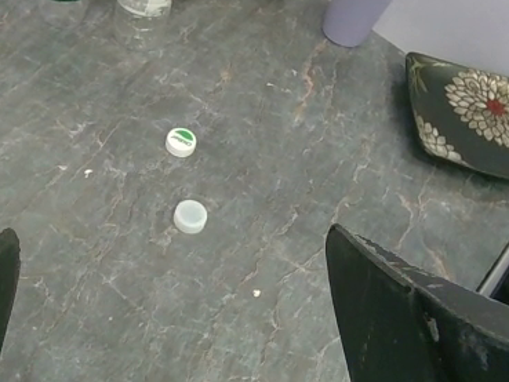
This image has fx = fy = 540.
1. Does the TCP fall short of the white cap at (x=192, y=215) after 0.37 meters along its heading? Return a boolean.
False
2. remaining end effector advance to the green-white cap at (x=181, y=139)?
Roughly 0.318 meters
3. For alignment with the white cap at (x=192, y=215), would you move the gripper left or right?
Right
